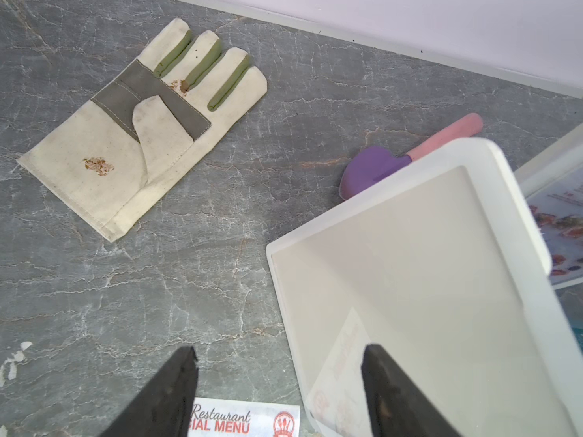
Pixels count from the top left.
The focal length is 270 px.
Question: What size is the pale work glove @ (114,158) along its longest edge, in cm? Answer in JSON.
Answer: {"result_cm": 24.4}

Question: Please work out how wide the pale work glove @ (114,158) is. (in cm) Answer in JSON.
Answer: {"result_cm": 13.4}

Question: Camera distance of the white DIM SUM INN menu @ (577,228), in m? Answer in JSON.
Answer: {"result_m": 0.208}

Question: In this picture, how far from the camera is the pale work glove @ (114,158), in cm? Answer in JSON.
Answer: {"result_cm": 28.9}

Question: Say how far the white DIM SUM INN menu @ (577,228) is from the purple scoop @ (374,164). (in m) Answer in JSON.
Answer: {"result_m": 0.180}

